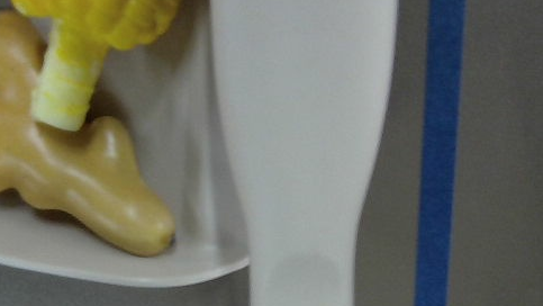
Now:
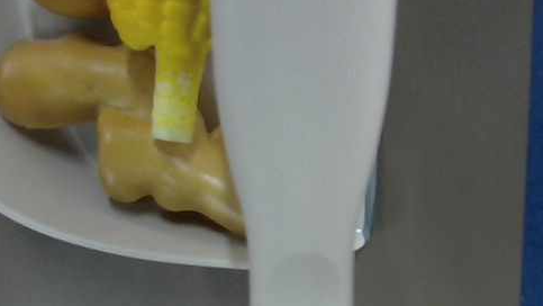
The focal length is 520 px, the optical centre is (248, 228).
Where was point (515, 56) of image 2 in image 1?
[410, 52]
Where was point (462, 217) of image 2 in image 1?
hidden
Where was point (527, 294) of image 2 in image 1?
out of view
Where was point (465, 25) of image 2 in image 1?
hidden
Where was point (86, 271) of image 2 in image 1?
out of view
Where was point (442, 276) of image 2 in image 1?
hidden
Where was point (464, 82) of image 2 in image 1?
hidden
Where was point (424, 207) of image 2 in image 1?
hidden
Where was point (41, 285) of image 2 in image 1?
out of view
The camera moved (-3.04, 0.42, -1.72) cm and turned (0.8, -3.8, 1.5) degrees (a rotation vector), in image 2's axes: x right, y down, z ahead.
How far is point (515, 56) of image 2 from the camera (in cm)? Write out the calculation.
Same point in image 1: (410, 52)
Lens distortion: small
With the camera's turn undone = (410, 52) rotated by (-0.8, 3.8, -1.5) degrees = (443, 51)
Parallax in x = 443 - 515 = -72 px
Pixels from centre = 443 - 248 = 195 px
Depth = (focal length * move right - pixels from centre * move ahead) / parallax = (520 * (-3.04) - 195 * (-1.72)) / (-72) = (-1580.8 - (-335.4)) / (-72) = -1245.4 / (-72) = 17.3 cm
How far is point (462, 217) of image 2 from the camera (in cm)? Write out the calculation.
Same point in image 1: hidden, so can't triangulate
Depth by eye: about 18.7 cm
